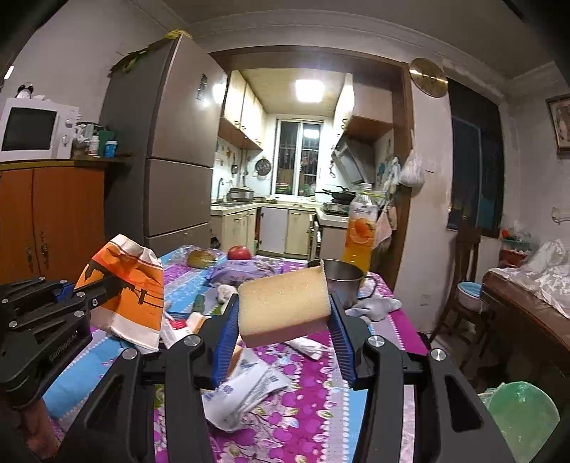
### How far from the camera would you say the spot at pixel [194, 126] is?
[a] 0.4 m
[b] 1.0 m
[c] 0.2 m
b

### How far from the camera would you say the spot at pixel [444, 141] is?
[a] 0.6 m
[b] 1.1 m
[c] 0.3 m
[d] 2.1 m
b

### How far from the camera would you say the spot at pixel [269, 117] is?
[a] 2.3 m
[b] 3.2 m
b

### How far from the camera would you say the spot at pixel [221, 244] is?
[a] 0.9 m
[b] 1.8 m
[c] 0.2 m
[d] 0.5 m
b

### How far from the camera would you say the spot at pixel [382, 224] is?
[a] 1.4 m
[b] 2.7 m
a

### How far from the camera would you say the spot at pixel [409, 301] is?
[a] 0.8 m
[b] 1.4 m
b

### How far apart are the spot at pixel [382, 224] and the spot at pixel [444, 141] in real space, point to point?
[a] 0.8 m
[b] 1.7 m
a

